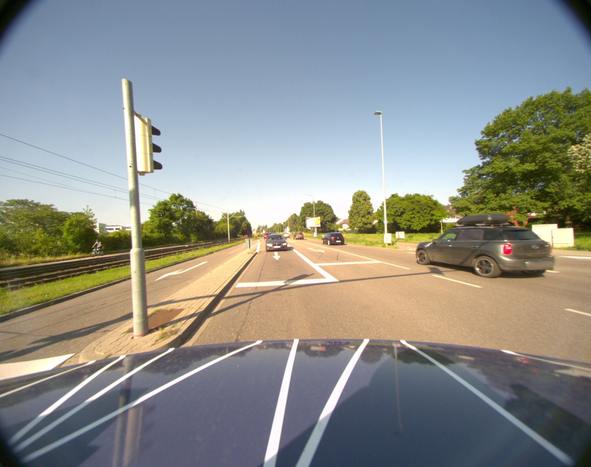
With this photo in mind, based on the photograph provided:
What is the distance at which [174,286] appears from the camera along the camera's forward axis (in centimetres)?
698

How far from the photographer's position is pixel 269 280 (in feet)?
24.1

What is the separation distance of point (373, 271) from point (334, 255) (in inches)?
207

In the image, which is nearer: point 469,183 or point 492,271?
point 492,271

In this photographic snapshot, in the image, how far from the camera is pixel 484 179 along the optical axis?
40.8 meters

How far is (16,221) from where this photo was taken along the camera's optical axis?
189 feet

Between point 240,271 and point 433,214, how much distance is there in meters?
52.8

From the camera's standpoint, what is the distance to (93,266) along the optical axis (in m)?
15.1

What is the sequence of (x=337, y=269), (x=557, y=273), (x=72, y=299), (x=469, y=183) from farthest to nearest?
(x=469, y=183) → (x=337, y=269) → (x=72, y=299) → (x=557, y=273)

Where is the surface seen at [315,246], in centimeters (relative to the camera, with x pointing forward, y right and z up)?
(2222, 201, -112)

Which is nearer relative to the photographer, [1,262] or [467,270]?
[467,270]

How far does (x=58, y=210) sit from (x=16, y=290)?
3414 inches

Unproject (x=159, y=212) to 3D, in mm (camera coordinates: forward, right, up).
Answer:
(39533, -26222, 4443)

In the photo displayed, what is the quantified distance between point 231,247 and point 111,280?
18707mm

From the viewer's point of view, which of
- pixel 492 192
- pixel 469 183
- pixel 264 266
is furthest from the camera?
pixel 469 183

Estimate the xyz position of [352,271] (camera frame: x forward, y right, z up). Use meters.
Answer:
(8.40, 2.24, -1.44)

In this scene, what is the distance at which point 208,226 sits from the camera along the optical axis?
6506 cm

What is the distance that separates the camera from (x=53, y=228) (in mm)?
61437

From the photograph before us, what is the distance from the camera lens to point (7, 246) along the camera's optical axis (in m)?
19.0

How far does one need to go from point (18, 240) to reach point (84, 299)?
2468 cm

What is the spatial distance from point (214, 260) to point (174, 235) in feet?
125

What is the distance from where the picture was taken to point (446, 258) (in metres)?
7.61

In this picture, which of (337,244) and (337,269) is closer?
(337,269)
